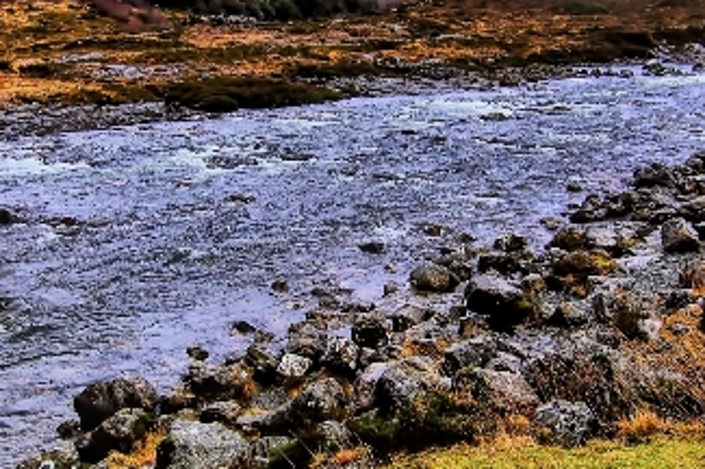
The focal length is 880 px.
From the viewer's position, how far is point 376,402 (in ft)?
33.8

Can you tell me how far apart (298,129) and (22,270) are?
21561mm

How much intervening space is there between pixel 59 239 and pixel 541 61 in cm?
5263

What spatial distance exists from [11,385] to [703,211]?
1713 centimetres

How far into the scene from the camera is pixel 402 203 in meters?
25.9

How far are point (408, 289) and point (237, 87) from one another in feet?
109

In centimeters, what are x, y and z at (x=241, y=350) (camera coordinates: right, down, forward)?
(-195, 203, 1539)

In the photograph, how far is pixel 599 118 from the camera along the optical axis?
42.9m

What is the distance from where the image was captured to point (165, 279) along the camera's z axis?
63.2 ft

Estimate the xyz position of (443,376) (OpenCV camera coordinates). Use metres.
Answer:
(1.15, 1.81, 11.42)

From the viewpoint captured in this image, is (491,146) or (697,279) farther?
(491,146)

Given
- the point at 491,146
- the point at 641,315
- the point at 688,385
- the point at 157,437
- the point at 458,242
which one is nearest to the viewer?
the point at 688,385

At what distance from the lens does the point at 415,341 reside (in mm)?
14561

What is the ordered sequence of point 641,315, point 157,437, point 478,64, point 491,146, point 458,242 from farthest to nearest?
point 478,64
point 491,146
point 458,242
point 641,315
point 157,437

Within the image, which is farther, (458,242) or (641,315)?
(458,242)

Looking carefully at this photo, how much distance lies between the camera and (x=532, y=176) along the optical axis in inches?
1168

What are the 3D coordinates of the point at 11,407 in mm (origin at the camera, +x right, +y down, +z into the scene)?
(-5237, 2654, 13248)

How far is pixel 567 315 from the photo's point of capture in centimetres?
1486

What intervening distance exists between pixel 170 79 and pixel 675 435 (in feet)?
160

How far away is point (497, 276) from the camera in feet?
58.0

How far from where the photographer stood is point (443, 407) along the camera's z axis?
891 cm

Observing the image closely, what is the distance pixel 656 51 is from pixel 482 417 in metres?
77.9

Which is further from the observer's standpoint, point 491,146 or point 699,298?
point 491,146
